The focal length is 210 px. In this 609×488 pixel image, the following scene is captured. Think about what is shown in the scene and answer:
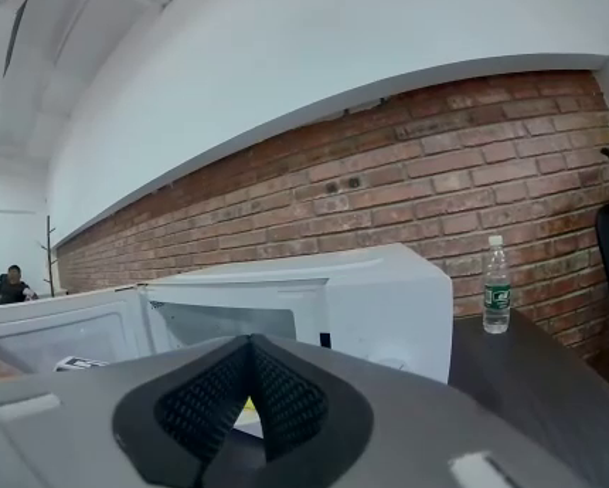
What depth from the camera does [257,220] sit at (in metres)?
0.767

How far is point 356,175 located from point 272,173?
0.946 feet

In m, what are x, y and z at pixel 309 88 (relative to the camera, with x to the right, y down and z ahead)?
(0.032, -0.454, 0.550)

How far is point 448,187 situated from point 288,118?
0.512 meters

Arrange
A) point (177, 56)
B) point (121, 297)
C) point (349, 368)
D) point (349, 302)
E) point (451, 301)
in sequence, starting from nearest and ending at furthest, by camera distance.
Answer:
point (349, 368) < point (451, 301) < point (349, 302) < point (121, 297) < point (177, 56)

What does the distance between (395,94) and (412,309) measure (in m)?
0.669

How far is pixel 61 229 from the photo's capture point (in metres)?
1.486

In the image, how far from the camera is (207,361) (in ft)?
0.255

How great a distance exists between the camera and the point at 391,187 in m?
0.617

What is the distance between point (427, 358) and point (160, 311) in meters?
0.397

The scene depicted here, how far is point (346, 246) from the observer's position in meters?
0.670

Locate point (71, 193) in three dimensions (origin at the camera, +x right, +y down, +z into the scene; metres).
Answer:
(-2.251, -0.477, 1.297)

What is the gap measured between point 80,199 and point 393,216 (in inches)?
89.05

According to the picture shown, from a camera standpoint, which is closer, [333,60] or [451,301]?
[451,301]

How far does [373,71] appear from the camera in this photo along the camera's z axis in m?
0.492

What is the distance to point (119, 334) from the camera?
258 millimetres

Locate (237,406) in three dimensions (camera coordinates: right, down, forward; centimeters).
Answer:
(-3.0, 8.4, 9.2)

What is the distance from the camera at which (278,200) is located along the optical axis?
73.5 centimetres

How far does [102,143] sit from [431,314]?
74.09 inches

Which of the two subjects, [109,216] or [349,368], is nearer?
[349,368]

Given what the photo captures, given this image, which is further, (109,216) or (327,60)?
(109,216)

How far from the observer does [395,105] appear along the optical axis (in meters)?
0.585

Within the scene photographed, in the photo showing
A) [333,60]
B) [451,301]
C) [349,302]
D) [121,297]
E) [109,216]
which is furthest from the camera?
[109,216]
